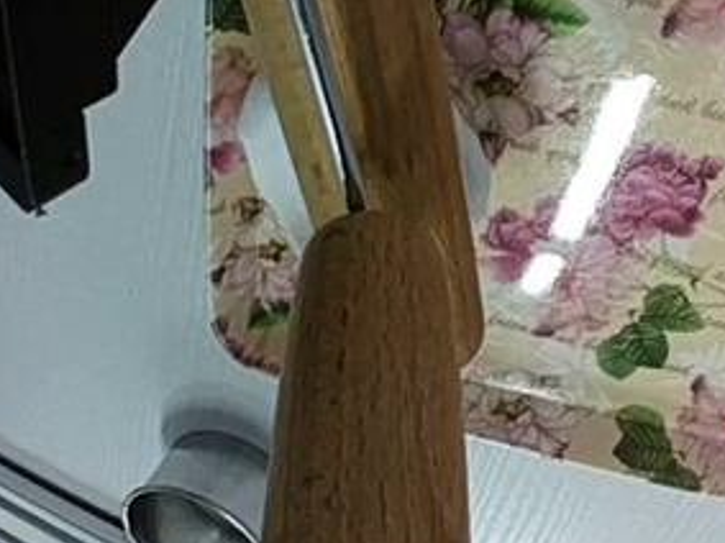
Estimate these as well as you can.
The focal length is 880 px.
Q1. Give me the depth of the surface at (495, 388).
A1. 0.271 m.

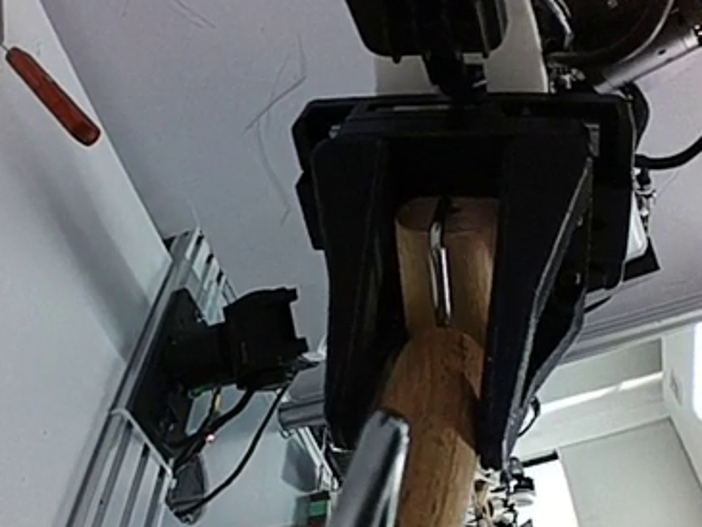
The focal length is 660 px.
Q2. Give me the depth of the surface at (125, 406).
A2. 0.533 m.

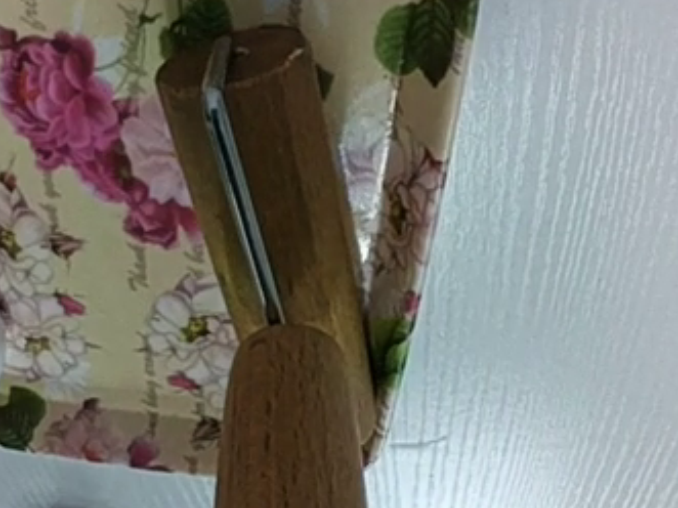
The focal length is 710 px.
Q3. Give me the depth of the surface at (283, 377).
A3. 0.116 m.

